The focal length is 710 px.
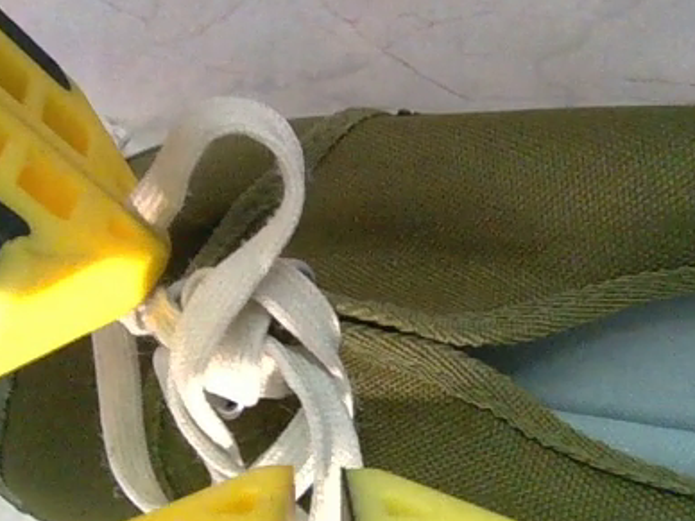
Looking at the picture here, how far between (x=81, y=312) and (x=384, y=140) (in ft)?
0.216

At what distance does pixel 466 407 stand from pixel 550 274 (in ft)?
0.085

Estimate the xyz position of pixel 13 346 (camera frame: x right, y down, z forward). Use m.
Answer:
(-0.050, 0.013, 0.102)

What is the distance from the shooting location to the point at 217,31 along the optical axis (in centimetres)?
22.1

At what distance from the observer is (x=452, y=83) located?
0.589 feet

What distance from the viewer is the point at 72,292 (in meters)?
0.103

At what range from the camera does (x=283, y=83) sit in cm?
20.5

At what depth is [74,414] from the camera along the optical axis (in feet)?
0.529

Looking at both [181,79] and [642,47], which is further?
[181,79]

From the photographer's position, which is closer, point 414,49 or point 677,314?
point 677,314

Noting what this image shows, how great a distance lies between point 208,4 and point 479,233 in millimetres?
145

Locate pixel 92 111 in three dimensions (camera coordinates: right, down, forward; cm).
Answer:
(-4.7, -2.7, 12.5)

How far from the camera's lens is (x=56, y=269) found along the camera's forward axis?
96mm

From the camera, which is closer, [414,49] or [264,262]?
[264,262]

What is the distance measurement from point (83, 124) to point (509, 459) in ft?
0.297

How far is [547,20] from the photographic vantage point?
170mm

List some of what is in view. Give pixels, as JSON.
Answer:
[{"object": "lace", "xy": [237, 344]}]

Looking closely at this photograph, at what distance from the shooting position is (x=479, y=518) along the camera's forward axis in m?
0.077
